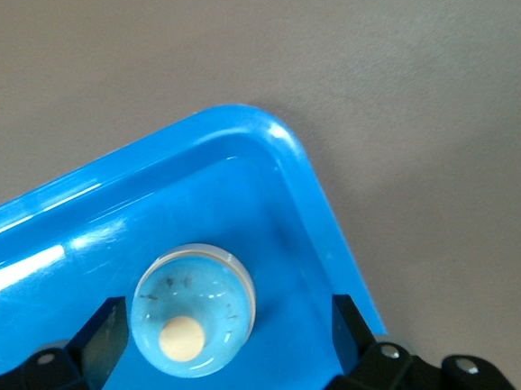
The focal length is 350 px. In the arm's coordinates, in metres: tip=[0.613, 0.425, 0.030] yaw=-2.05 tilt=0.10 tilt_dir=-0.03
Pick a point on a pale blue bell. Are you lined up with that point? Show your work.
Pale blue bell: at (193, 311)
Where the gripper would land: (228, 302)
Offset right in the picture ≈ -0.015 m
Offset up in the picture ≈ -0.001 m
Picture right, in the arm's axes = (cos(yaw), sin(yaw)) = (cos(-2.05), sin(-2.05)) = (-0.461, -0.887)
Picture up, in the arm's axes = (-sin(yaw), cos(yaw)) = (0.887, -0.461)
Move = offset right × picture right + offset up × picture up = -0.015 × (-0.461, -0.887) + (-0.001) × (0.887, -0.461) = (0.006, 0.014) m
Goal = tip + move = (0.613, 0.425) + (0.006, 0.014) = (0.619, 0.439) m
Distance to move = √(0.006² + 0.014²) = 0.015 m
Lined up (within 0.02 m)? 0.015 < 0.02, so yes
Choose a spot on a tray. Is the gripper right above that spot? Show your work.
Tray: at (70, 219)
Where the gripper would land: (228, 302)
Offset right in the picture ≈ -0.082 m
Offset up in the picture ≈ 0.037 m
Picture right, in the arm's axes = (cos(yaw), sin(yaw)) = (cos(-2.05), sin(-2.05)) = (-0.461, -0.887)
Picture up, in the arm's axes = (-sin(yaw), cos(yaw)) = (0.887, -0.461)
Move = offset right × picture right + offset up × picture up = -0.082 × (-0.461, -0.887) + 0.037 × (0.887, -0.461) = (0.071, 0.056) m
Goal = tip + move = (0.613, 0.425) + (0.071, 0.056) = (0.684, 0.481) m
Distance to move = √(0.071² + 0.056²) = 0.090 m
Lined up (within 0.02 m)? 0.090 ≥ 0.02, so no
